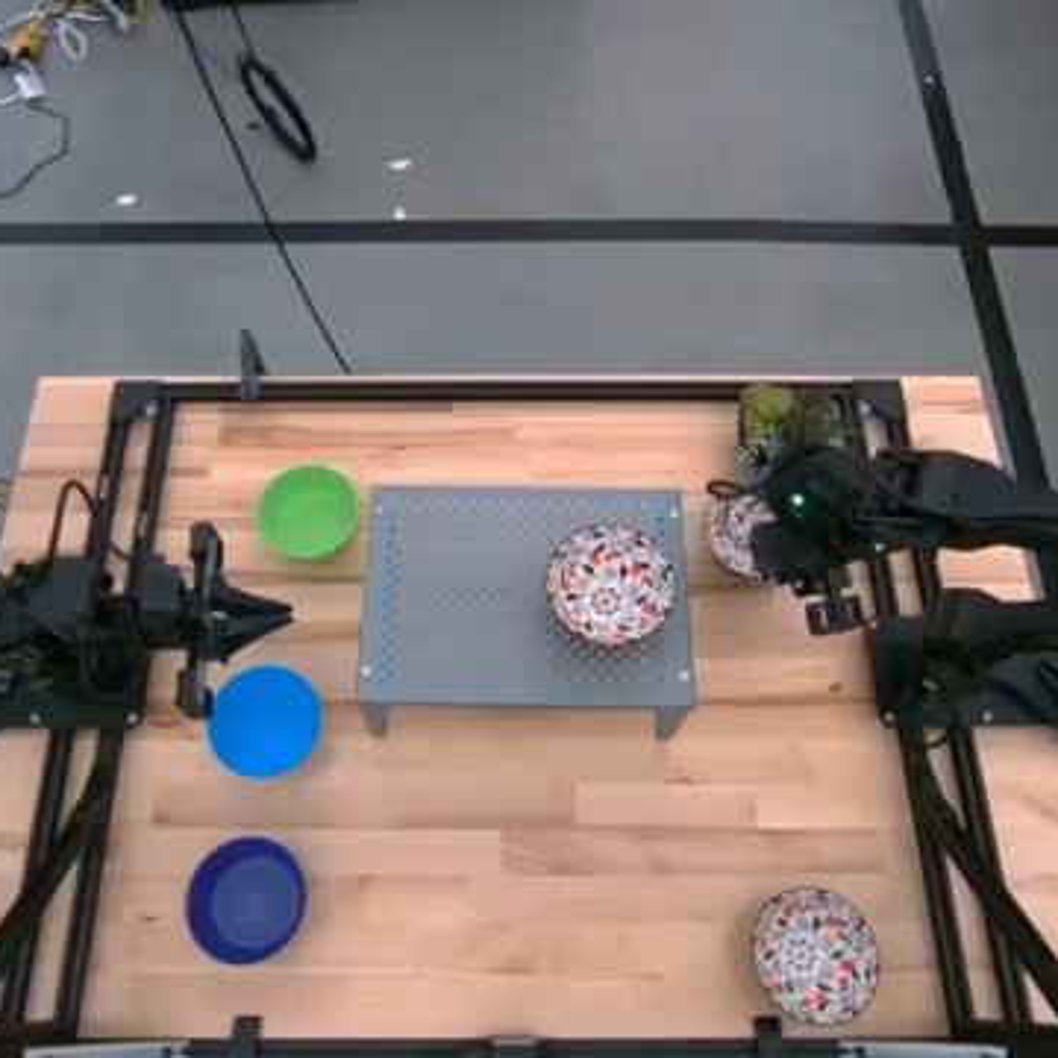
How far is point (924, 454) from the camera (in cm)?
76.8
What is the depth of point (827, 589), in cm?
91.1
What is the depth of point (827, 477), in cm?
79.2
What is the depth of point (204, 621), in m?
0.875
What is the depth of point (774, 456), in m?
0.922
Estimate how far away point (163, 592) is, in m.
0.807
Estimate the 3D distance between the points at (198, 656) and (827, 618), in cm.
59.2
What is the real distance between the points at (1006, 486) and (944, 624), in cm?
21.9
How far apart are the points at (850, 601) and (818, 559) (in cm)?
6.7
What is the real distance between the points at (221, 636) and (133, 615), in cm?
8.3
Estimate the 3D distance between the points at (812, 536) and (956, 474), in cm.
15.5
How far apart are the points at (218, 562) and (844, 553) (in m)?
0.600
